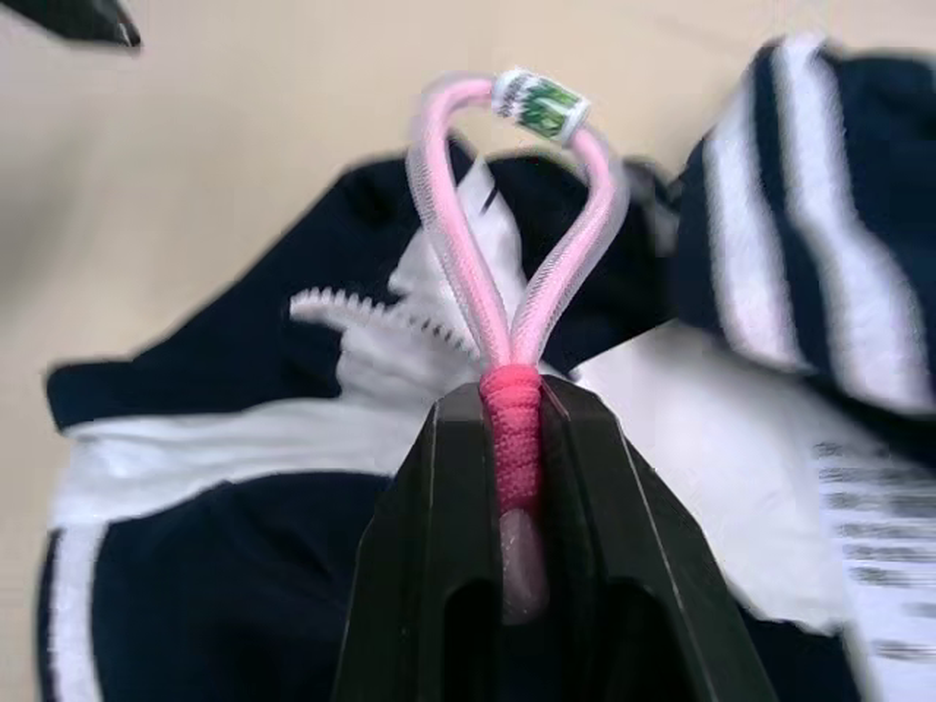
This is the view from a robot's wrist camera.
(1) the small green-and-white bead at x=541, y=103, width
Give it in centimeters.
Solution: ~1.0 cm
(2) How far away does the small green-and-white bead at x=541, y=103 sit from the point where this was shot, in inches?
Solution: ~4.3 in
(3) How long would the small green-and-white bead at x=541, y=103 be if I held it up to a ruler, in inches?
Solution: ~0.7 in
